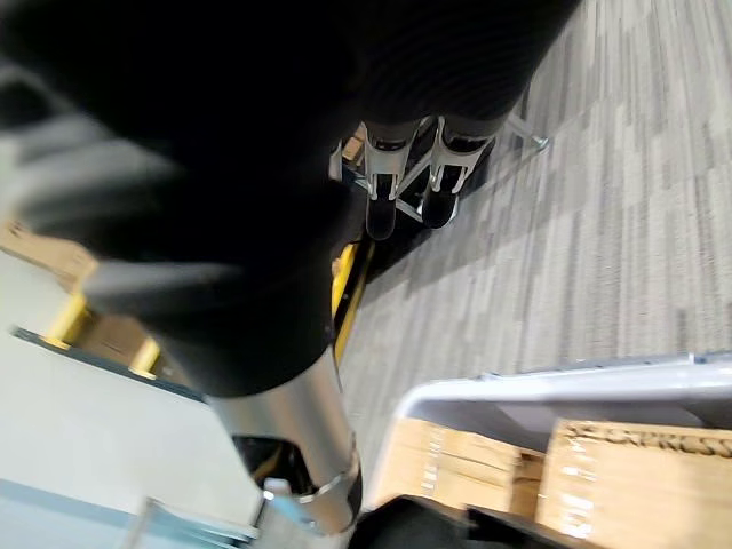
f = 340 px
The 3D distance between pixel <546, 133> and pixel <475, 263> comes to 49.4cm.
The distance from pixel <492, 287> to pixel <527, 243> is 16.9cm.
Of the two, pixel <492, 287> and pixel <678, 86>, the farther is pixel <492, 287>.
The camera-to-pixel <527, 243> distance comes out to 104.0cm.
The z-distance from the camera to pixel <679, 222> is 66.0cm.
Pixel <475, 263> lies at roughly 125.9cm from the camera.
